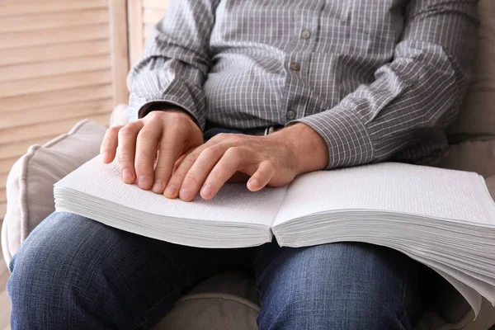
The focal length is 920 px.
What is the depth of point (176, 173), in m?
0.990
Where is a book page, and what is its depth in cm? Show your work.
Location: (159, 205)
Edge pixels: (60, 180), (276, 213)
Size in the image = √((276 - 60)² + (213 - 180)²) = 219 px
True size ≈ 22.9 cm
Depth = focal length × true size / size in the image = 920 × 22.9 / 219 = 96.2 cm
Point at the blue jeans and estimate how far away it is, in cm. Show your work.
Location: (166, 272)
Edge pixels: (11, 275), (417, 289)
Size in the image = √((417 - 11)² + (289 - 275)²) = 406 px
True size ≈ 42.4 cm
Depth = focal length × true size / size in the image = 920 × 42.4 / 406 = 96.1 cm
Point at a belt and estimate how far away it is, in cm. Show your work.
Location: (246, 131)
Edge pixels: (205, 129), (283, 127)
Size in the image = √((283 - 205)² + (129 - 127)²) = 78 px
True size ≈ 10.8 cm
Depth = focal length × true size / size in the image = 920 × 10.8 / 78 = 127.4 cm
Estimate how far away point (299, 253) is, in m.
0.971
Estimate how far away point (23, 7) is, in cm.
157.3
